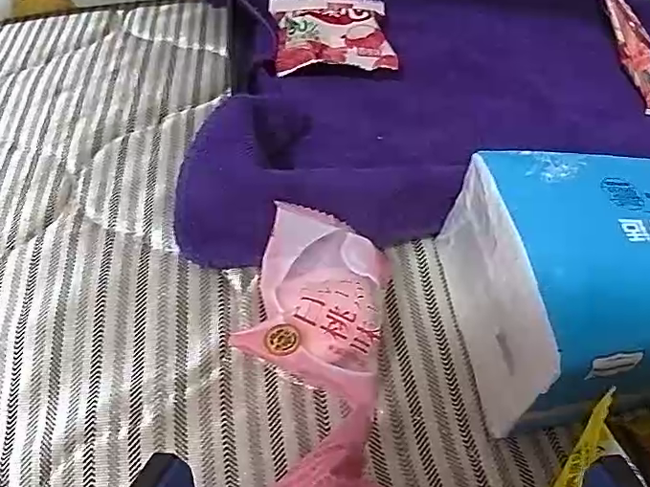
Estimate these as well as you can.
(1) Not the length, the width: how wide is the pink crinkled snack bag located at [321, 274]? Use a full sentence.
Solution: The true width of the pink crinkled snack bag located at [321, 274] is 4.3cm.
(2) So how far away from us is the purple towel located at [506, 57] in this picture? Use a full sentence.
Solution: The distance between the lens and the purple towel located at [506, 57] is 33.1cm.
